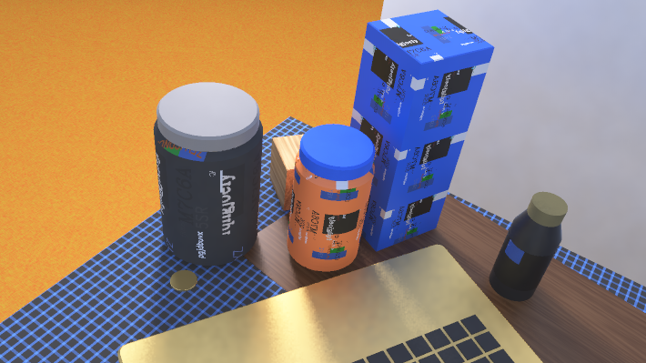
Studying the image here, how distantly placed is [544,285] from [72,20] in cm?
257.4

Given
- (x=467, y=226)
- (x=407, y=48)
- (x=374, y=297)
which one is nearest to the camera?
(x=407, y=48)

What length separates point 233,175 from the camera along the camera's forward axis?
48.8cm

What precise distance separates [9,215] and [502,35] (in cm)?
150.2

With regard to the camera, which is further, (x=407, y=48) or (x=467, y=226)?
(x=467, y=226)

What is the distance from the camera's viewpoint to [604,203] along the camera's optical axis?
832 mm

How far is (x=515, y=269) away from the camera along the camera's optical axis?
54.1cm

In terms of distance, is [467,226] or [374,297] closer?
[374,297]

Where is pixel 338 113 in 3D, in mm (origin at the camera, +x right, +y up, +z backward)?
(61, 260, -2322)

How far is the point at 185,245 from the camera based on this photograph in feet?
1.753

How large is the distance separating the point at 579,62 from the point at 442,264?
14.03 inches

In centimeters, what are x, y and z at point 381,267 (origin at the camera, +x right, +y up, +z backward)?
(5.4, -7.9, -56.1)

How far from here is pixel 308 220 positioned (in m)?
0.522

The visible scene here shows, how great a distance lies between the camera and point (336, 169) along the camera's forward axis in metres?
0.483

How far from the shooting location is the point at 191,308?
0.517m

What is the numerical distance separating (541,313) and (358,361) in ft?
0.622

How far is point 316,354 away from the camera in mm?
482
